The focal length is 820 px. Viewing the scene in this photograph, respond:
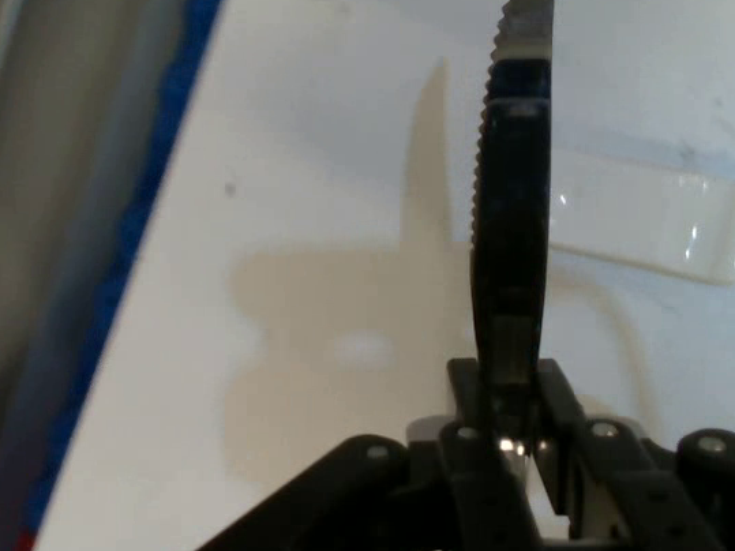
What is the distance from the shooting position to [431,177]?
298mm

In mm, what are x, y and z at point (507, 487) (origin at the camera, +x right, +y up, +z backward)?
(20, -30, -116)

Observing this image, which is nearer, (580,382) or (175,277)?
(580,382)

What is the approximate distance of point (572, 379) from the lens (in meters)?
0.289

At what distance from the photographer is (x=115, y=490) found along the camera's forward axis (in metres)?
0.332

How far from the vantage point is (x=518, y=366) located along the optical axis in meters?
0.166

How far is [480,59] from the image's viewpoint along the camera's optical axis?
29.2cm

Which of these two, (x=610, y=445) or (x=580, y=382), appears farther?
(x=580, y=382)

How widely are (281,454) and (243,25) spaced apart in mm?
164

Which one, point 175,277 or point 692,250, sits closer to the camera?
point 692,250

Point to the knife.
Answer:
[513, 209]

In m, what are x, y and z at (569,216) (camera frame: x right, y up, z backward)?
(0.070, 0.021, -0.286)

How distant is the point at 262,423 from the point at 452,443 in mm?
190

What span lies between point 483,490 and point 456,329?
7.21 inches

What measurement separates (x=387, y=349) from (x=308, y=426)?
4.3cm

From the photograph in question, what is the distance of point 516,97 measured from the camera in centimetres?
14.6

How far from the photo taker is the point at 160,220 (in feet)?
1.064

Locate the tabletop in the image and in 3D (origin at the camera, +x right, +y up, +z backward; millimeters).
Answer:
(330, 142), at (-14, 50, -306)

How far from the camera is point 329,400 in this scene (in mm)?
310
